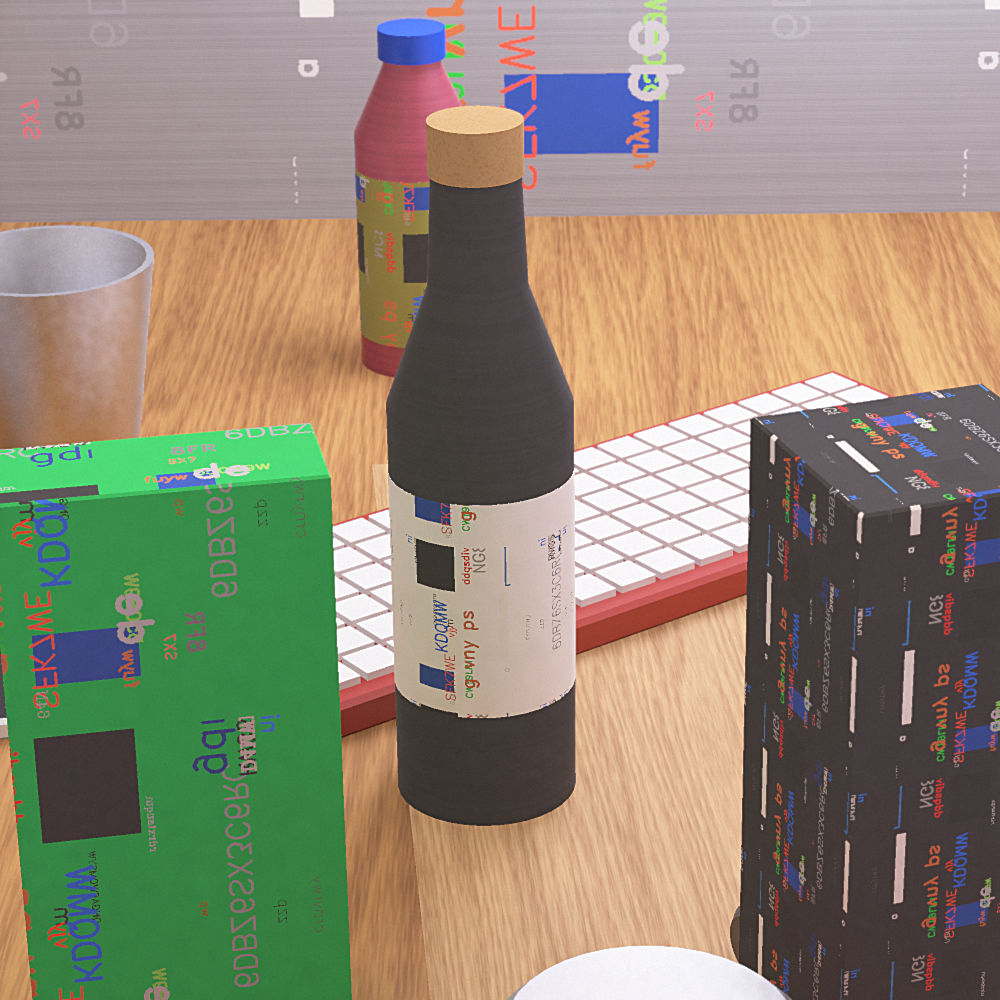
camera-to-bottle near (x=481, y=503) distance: 93.5cm.
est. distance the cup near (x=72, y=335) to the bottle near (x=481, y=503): 30.3cm.
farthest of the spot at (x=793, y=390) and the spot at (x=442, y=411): The spot at (x=793, y=390).
